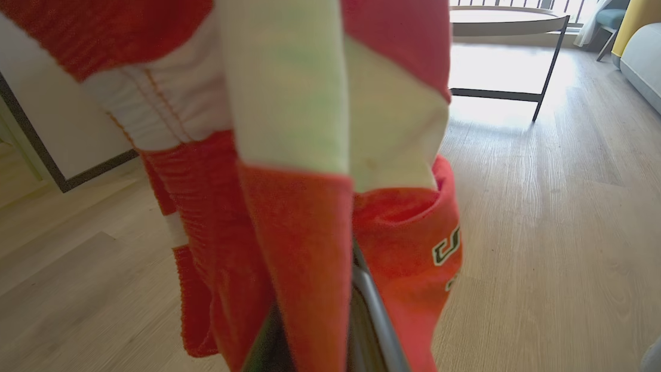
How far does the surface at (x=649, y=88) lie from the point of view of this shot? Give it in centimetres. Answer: approximately 140.0 cm
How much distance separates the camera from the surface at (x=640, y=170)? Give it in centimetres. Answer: approximately 99.6 cm
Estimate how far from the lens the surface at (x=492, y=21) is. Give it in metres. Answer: approximately 0.977 m
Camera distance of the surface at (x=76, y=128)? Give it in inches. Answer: approximately 44.6 in
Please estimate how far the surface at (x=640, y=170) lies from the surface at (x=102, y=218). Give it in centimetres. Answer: approximately 187.1 cm
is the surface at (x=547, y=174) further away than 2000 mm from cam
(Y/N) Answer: N
